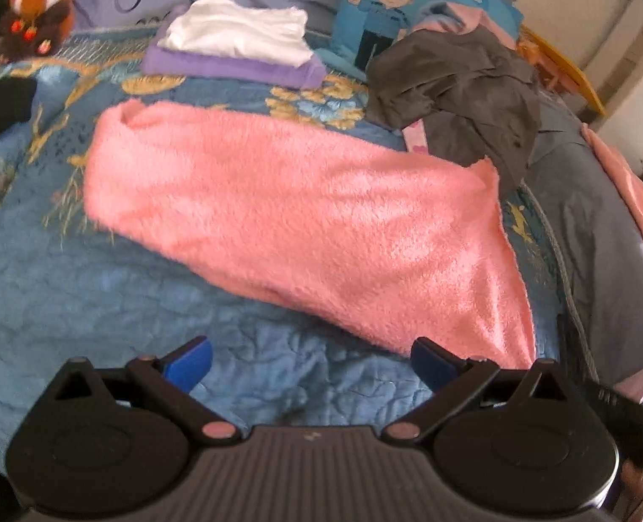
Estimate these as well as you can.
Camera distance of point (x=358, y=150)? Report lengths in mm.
~353mm

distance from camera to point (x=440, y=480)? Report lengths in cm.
~4.3cm

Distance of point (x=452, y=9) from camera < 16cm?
no

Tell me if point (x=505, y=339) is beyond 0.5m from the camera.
no

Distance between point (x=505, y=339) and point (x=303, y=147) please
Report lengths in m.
~0.305m

